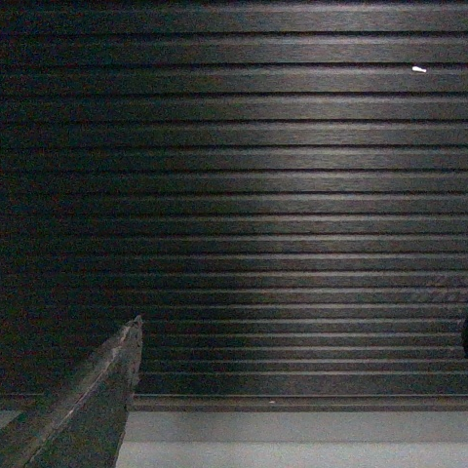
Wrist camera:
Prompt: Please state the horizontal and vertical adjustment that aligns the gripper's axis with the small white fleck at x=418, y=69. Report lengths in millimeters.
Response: right by 114, up by 32

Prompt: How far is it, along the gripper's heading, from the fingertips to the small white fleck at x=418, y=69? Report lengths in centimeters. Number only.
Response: 27.1

